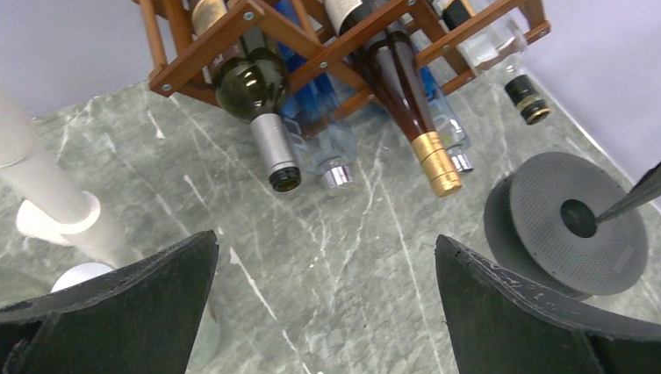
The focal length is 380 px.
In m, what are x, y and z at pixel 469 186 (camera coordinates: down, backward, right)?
(-0.001, -0.552, 0.204)

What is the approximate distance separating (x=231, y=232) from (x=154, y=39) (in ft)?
0.726

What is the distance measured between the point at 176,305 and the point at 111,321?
3.3 centimetres

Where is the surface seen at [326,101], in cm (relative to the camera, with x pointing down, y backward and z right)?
(-10.4, -46.7, -0.4)

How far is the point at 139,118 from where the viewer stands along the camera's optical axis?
19.91 inches

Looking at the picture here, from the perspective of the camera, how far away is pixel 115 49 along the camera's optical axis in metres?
0.477

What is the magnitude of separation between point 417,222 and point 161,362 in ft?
1.435

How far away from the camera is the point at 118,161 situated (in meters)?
0.475

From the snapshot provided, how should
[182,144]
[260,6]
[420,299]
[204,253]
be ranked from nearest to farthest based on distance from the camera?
[204,253] < [260,6] < [420,299] < [182,144]

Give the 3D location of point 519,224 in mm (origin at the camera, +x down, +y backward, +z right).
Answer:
(46, -459, 233)

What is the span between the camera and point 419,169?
0.548 m

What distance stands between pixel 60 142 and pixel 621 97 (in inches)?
32.89

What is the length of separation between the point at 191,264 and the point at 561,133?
683 millimetres

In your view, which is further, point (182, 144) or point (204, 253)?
point (182, 144)

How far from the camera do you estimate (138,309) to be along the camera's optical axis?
0.303ft

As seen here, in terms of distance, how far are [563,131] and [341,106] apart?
16.27 inches

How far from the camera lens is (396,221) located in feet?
1.659

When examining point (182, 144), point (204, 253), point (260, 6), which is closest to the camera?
point (204, 253)

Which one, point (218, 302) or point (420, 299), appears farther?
point (420, 299)

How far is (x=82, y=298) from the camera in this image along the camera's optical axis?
82 mm

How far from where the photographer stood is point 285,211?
485 mm

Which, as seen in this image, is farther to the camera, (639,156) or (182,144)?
(639,156)

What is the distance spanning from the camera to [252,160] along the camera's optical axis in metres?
0.508
